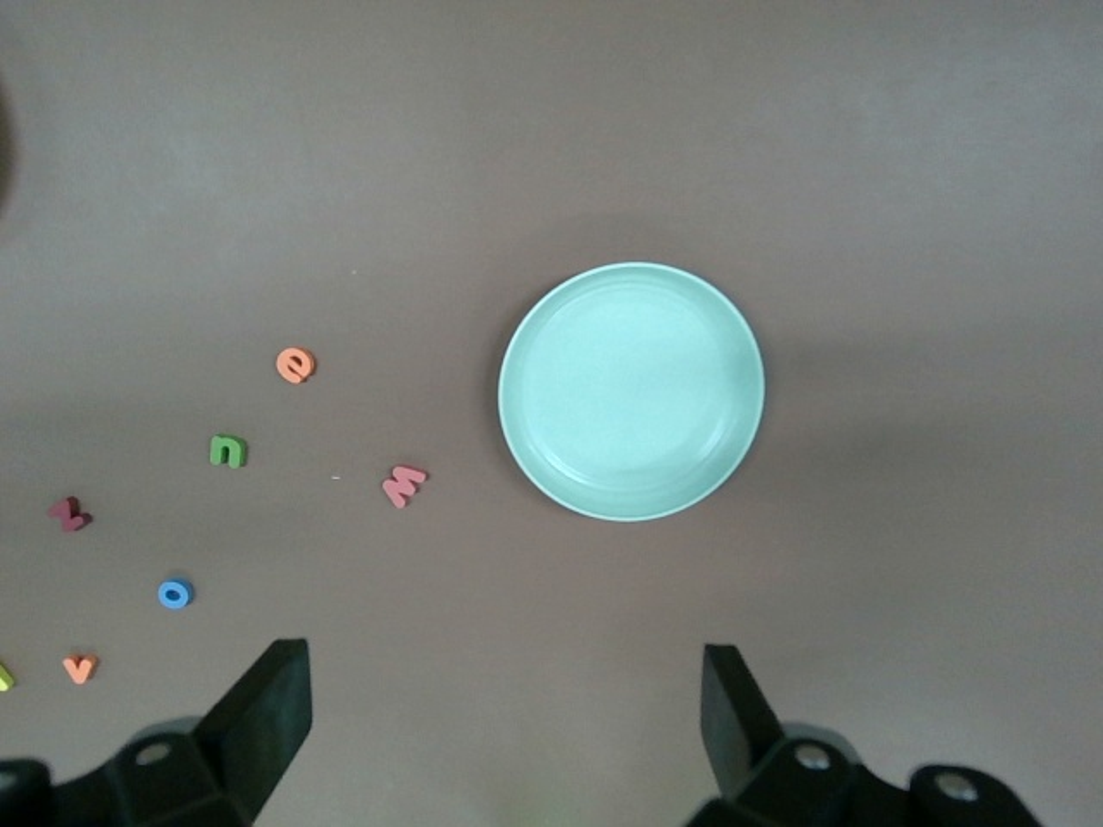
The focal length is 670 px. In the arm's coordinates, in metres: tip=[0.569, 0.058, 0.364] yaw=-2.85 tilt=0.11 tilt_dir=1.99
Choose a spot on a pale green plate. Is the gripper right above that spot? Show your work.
Pale green plate: at (631, 390)
Going straight down, the gripper lands at: (530, 390)
Error right in the image ≈ 0.079 m
Error up in the image ≈ -0.003 m
Image right, in the arm's axes = (cos(yaw), sin(yaw)) = (cos(-2.85), sin(-2.85)) = (-0.958, -0.287)
Image up, in the arm's axes = (-sin(yaw), cos(yaw)) = (0.287, -0.958)
Move = error right × image right + error up × image up = 0.079 × (-0.958, -0.287) + (-0.003) × (0.287, -0.958) = (-0.077, -0.020) m
Target = tip + move = (0.569, 0.058) + (-0.077, -0.020) = (0.492, 0.038) m
Length of the move = √((-0.077)² + (-0.020)²) = 0.080 m
Lined up (within 0.02 m)? 0.080 ≥ 0.02, so no
